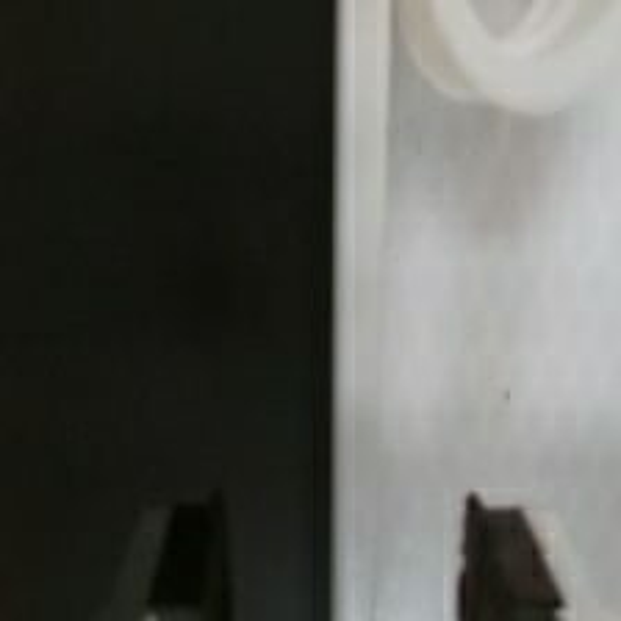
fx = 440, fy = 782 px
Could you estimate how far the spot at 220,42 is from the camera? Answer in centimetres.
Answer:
8.5 centimetres
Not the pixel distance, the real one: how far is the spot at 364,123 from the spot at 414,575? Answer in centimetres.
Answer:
5.9 centimetres
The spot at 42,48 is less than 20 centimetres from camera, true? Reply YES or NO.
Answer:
YES
